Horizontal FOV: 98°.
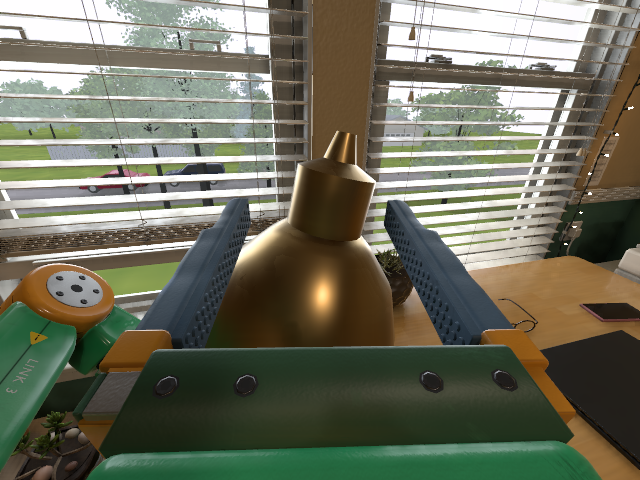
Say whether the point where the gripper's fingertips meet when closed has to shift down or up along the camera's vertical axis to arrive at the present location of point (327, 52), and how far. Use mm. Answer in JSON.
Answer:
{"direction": "up", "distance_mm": 431}

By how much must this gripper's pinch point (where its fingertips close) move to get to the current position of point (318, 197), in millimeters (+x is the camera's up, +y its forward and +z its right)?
(11, 13, 0)

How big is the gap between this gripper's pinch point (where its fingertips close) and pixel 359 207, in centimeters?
3.5

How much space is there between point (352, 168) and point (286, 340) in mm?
118

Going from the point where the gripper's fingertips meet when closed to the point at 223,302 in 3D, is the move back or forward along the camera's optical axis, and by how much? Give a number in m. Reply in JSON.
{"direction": "forward", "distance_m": 0.023}

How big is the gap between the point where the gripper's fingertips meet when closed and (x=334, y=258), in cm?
3.4

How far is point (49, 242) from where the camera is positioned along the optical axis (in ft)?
2.181

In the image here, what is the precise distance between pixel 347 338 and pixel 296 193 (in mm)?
101

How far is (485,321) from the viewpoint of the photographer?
0.083 metres

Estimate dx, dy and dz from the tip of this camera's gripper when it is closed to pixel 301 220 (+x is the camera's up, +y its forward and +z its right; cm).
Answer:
(-0.4, 2.3, -1.2)

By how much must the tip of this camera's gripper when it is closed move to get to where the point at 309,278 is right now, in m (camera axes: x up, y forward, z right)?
(-0.041, 0.007, -0.006)

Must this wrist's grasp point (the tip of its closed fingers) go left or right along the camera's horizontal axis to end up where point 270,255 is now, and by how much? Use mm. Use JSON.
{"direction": "left", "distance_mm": 32}

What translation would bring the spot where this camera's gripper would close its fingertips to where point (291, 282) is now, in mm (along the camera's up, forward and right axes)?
(-43, 6, -17)

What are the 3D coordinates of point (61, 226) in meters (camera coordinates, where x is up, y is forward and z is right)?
(0.034, 0.693, -0.643)

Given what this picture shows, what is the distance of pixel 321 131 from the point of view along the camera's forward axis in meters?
0.738

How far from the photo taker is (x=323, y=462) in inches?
1.71

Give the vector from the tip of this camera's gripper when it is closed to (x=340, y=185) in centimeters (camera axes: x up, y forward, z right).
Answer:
(1.8, 0.9, 1.4)

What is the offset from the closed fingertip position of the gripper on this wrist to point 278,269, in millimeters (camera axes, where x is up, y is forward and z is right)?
(-36, 11, -26)

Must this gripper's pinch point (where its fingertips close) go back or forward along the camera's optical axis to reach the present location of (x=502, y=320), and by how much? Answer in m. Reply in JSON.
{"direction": "back", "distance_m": 0.083}

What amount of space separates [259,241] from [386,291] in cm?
10.0
